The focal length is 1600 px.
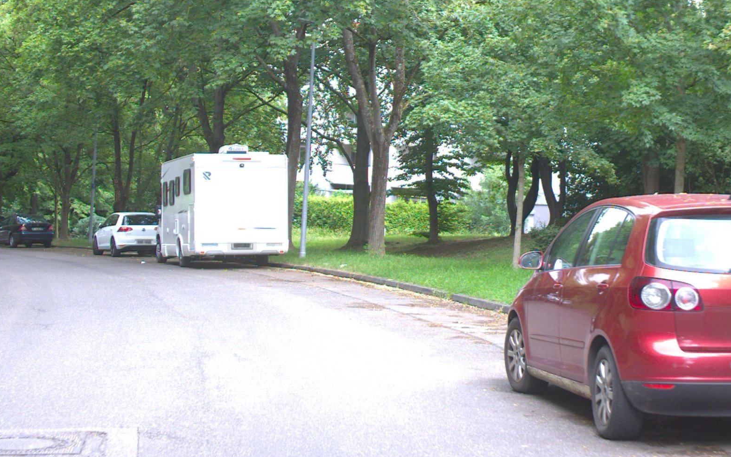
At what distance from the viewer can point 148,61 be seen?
43670 millimetres

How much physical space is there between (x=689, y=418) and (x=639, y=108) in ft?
42.4

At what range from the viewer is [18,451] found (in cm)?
920

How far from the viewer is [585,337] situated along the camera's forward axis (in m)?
10.8

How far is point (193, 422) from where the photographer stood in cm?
1053

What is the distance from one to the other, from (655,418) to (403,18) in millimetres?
25228

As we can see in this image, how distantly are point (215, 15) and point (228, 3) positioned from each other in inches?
15.8

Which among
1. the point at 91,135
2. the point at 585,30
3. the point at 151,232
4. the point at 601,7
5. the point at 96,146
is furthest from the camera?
the point at 96,146

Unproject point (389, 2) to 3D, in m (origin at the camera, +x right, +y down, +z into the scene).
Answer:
(0.52, -4.93, 34.99)

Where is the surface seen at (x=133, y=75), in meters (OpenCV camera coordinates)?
(-6.32, -4.13, 43.71)

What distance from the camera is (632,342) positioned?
9861 millimetres

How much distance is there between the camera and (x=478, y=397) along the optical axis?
1227 cm

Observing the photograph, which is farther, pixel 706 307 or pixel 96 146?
pixel 96 146

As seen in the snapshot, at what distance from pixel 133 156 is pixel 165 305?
136 feet

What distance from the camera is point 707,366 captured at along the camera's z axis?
31.0 ft

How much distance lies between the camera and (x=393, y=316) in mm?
21317

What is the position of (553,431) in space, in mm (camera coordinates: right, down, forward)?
(1230, 1317, 10421)

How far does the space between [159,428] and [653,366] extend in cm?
314

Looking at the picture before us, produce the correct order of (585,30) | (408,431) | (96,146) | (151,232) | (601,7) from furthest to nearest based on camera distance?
1. (96,146)
2. (151,232)
3. (585,30)
4. (601,7)
5. (408,431)

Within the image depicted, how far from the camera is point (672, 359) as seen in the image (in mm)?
9495

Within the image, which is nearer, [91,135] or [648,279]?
[648,279]

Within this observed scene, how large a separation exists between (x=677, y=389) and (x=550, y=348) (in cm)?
235

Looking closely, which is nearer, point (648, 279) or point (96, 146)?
point (648, 279)
